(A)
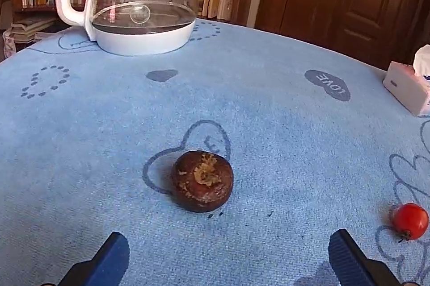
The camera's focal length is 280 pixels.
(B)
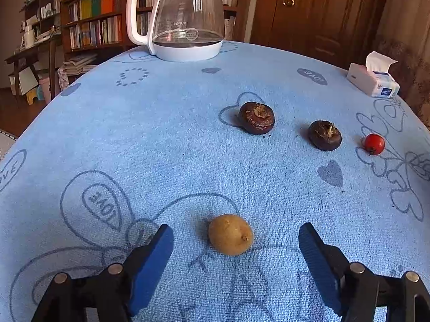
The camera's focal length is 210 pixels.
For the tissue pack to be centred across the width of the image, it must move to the left.
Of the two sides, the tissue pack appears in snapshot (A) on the right.
